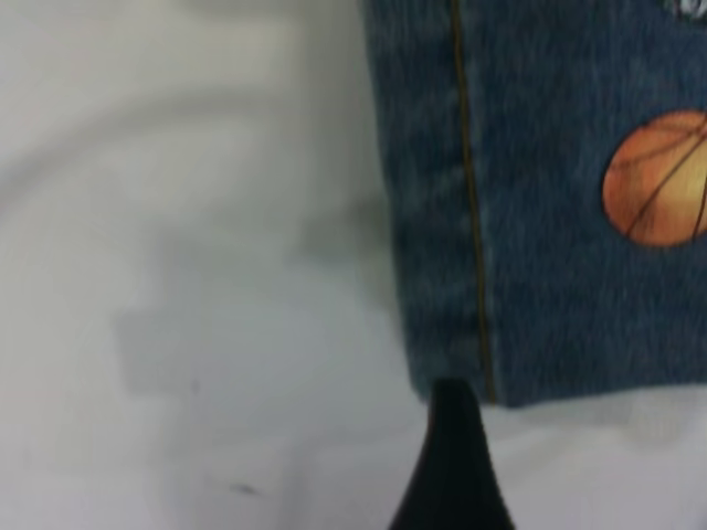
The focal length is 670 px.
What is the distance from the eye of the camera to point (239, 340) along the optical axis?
120mm

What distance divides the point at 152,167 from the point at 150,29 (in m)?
0.021

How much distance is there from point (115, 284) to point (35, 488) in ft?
0.142

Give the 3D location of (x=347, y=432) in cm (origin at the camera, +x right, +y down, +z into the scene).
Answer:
(-0.2, 3.0, 12.7)

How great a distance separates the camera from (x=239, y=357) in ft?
0.396

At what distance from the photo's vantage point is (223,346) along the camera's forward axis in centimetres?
12.0

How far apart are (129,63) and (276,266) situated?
39 millimetres

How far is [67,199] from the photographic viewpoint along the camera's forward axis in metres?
0.108

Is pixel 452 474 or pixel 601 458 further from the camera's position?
pixel 601 458

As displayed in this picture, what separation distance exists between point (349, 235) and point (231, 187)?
21 mm

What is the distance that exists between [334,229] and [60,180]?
0.143 ft

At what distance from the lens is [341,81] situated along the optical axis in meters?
0.106

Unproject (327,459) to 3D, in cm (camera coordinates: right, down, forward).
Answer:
(-0.6, 3.6, 12.9)

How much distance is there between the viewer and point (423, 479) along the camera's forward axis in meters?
0.093

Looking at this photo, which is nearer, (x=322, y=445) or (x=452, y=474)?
(x=452, y=474)

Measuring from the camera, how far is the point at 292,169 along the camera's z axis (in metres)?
0.110

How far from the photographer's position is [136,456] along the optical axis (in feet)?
0.410

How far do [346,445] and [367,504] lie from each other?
14mm

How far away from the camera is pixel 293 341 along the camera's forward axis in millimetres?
121

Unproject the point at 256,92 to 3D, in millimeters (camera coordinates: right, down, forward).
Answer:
(-16, -28, 105)
